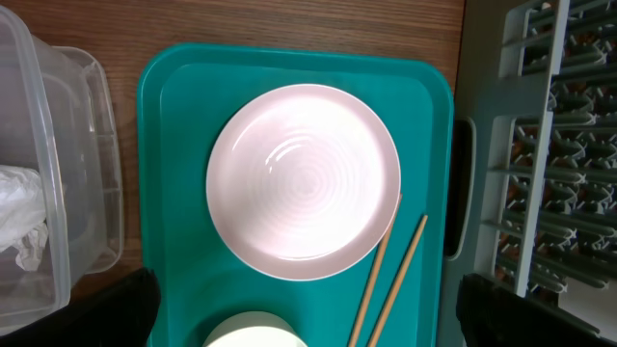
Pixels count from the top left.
camera to the pink plate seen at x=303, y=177 distance pls Approximately 30.8 cm.
Going 8 cm along the direction the fingers point: short of the grey dish rack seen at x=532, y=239 still? Yes.
How far does the pink plate sit to either side of the jaws? Estimate: 0.6 cm to the left.
I need to center on the grey dish rack. Shift left or right? Right, that's it.
